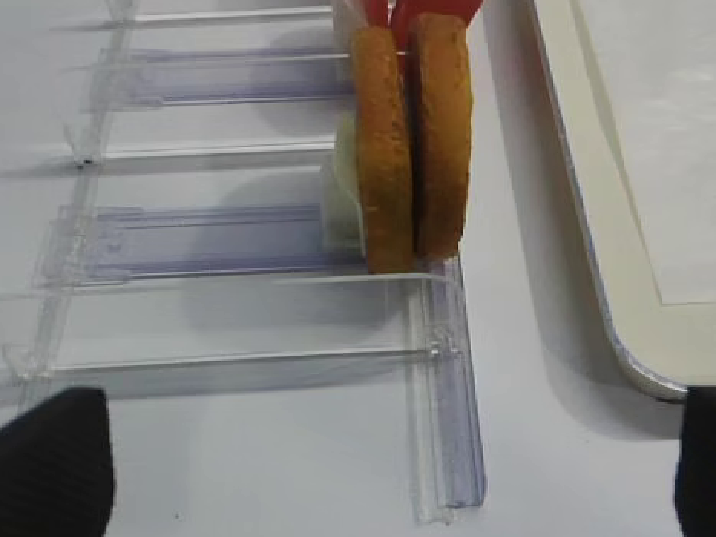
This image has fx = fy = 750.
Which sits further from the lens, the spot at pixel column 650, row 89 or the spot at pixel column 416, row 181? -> spot at pixel column 650, row 89
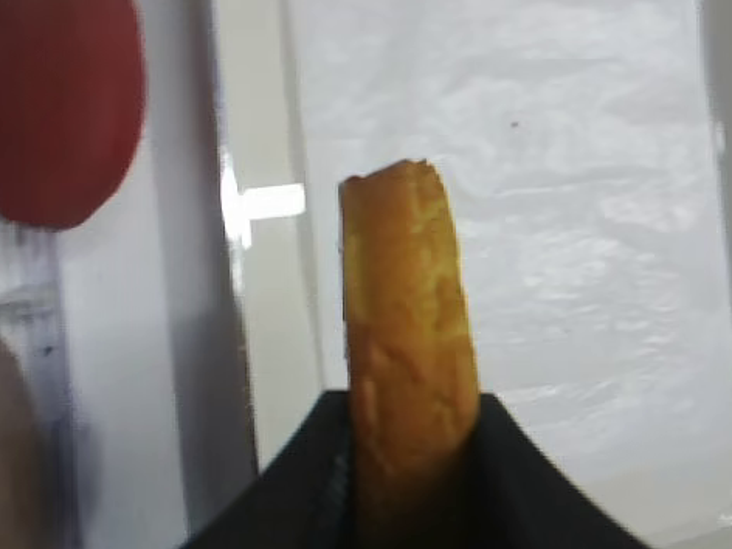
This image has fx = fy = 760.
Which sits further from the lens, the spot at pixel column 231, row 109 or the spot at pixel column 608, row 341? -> spot at pixel column 608, row 341
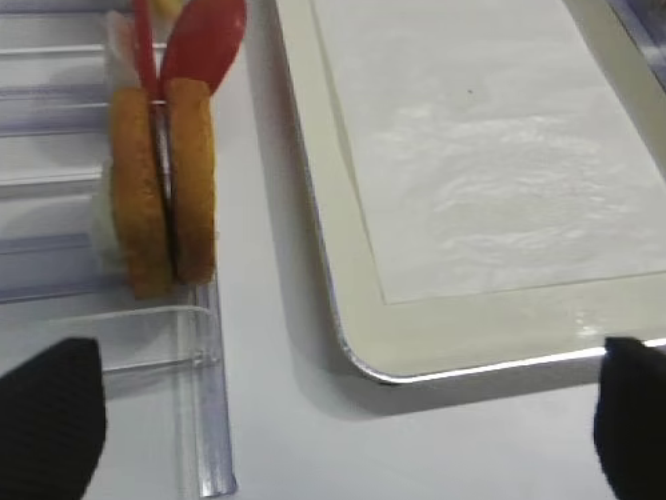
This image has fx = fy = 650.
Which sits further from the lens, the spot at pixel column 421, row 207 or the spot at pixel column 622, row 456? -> spot at pixel column 421, row 207
